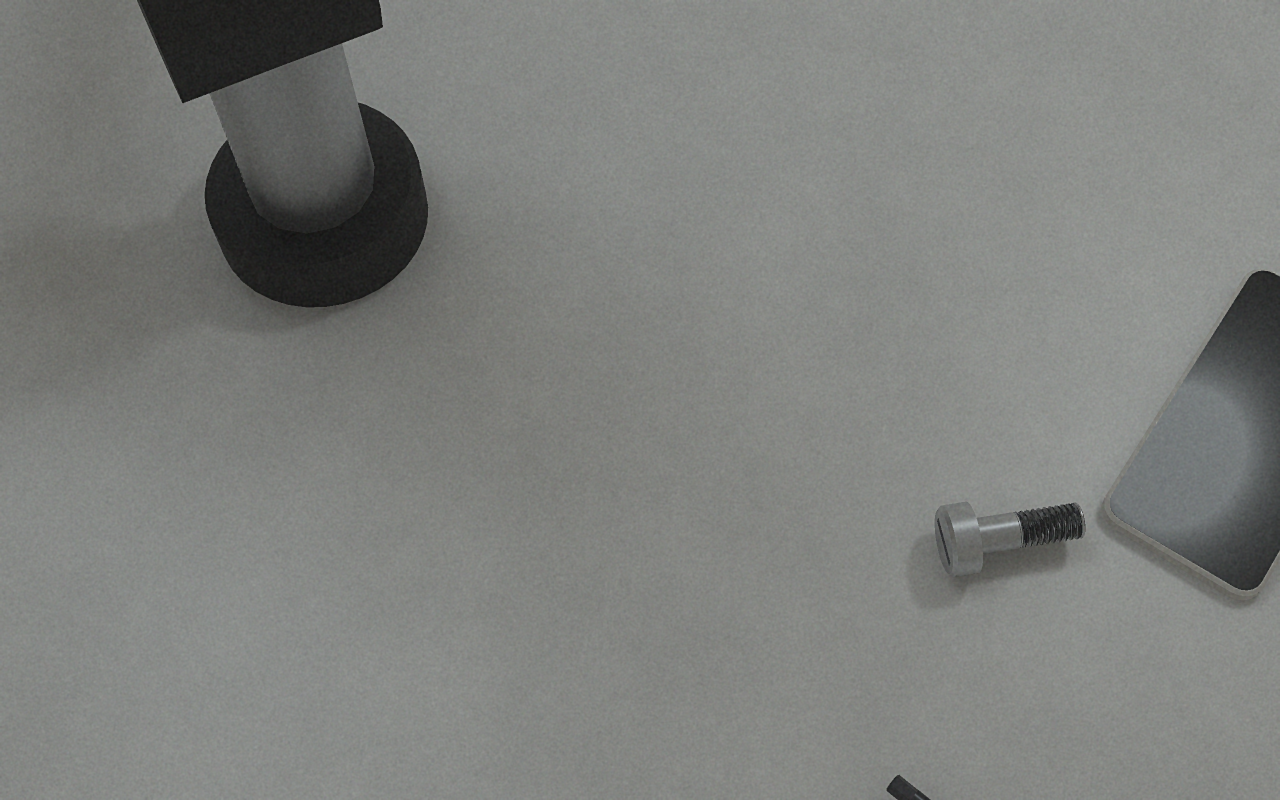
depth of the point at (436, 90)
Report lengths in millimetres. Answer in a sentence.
The distance between the lens and the point at (436, 90) is 833 mm.

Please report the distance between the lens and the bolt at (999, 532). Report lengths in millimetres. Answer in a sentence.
The range from the camera to the bolt at (999, 532) is 698 mm.

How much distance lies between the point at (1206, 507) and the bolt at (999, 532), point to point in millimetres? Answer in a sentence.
The Euclidean distance from the point at (1206, 507) to the bolt at (999, 532) measures 95 mm.

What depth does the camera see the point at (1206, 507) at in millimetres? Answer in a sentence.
From the lens, the point at (1206, 507) is about 718 mm away.

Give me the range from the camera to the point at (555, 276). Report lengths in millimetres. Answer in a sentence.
Measured from the camera, the point at (555, 276) is 783 mm away.

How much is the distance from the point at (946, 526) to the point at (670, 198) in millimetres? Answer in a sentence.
A straight line from the point at (946, 526) to the point at (670, 198) would be 215 mm long.

